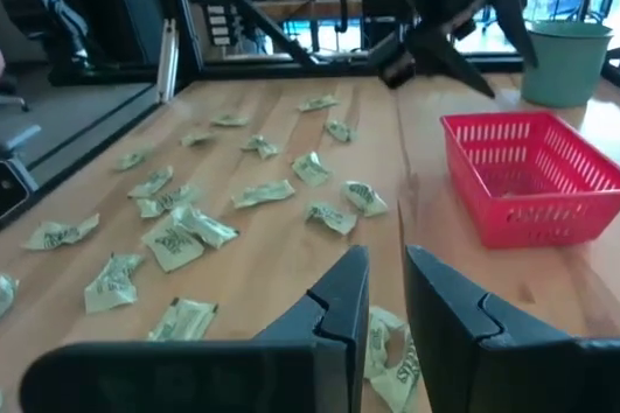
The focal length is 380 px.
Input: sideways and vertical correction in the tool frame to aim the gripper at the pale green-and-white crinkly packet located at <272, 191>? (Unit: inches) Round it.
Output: Left 4 inches; down 3 inches
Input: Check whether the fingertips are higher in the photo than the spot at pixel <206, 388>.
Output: Yes
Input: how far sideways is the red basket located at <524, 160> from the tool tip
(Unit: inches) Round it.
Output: Right 6 inches
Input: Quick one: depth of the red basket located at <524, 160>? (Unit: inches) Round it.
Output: 16 inches
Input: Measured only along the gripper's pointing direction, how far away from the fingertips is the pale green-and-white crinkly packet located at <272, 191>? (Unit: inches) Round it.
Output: 10 inches
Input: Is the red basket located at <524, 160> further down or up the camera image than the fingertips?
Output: Up
